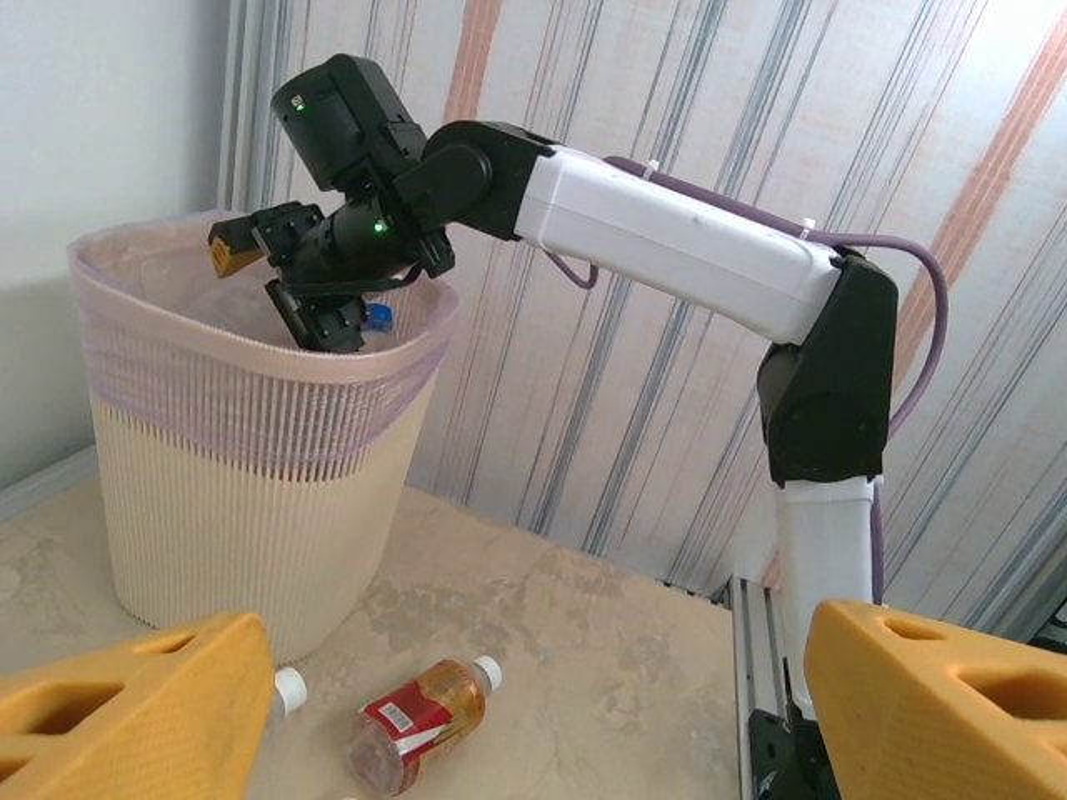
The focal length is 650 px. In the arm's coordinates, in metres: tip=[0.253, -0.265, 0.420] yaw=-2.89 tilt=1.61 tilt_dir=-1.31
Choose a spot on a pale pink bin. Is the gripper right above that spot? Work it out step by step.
Pale pink bin: at (252, 484)
Spot straight below the gripper: below the image
Gap right in the image ≈ -0.147 m
Gap up in the image ≈ 0.305 m
Image right, in the arm's axes = (cos(yaw), sin(yaw)) = (cos(-2.89), sin(-2.89)) = (-0.969, -0.249)
Image up, in the arm's axes = (-sin(yaw), cos(yaw)) = (0.249, -0.969)
Move = gap right × image right + gap up × image up = -0.147 × (-0.969, -0.249) + 0.305 × (0.249, -0.969) = (0.218, -0.259) m
Target = tip + move = (0.253, -0.265) + (0.218, -0.259) = (0.471, -0.524) m
Distance to move = √(0.218² + (-0.259)²) = 0.339 m
Lined up (within 0.02 m)? 0.339 ≥ 0.02, so no
